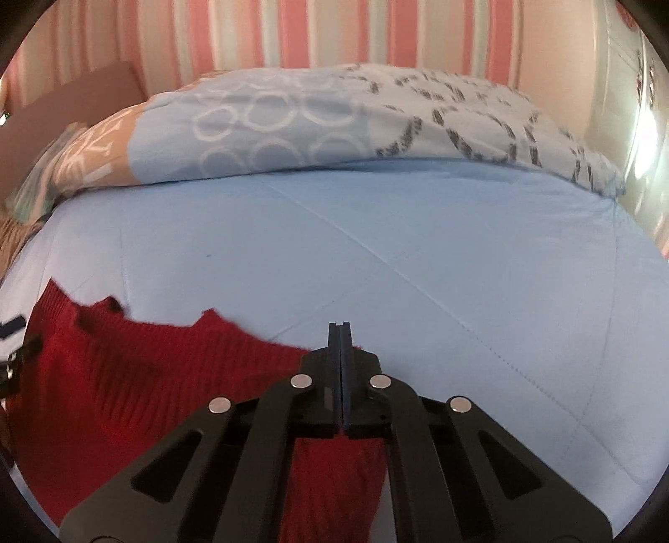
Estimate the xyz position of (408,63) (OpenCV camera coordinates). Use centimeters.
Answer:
(35.7, -99.1, 92.5)

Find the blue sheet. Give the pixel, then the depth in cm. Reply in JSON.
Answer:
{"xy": [460, 259], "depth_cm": 24.5}

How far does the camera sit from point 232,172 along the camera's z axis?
398mm

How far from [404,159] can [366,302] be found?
10.37 inches

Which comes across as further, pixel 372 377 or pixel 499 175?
pixel 499 175

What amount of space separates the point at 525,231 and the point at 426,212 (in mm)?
145

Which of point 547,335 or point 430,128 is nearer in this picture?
point 547,335

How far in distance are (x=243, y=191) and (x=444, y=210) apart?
29.0 centimetres

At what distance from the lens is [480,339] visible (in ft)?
0.598

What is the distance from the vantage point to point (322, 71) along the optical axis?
490 millimetres

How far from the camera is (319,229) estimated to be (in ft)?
0.939

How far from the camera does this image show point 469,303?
8.15 inches

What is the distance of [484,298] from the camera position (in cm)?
21.0

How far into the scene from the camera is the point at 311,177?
1.245 feet

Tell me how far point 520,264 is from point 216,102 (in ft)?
1.756

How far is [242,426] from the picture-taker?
0.206 ft

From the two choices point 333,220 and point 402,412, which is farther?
point 333,220

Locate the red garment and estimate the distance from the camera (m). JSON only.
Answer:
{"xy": [138, 376], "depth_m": 0.150}

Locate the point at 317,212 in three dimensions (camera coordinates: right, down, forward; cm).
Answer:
(-2.1, -6.6, 31.0)
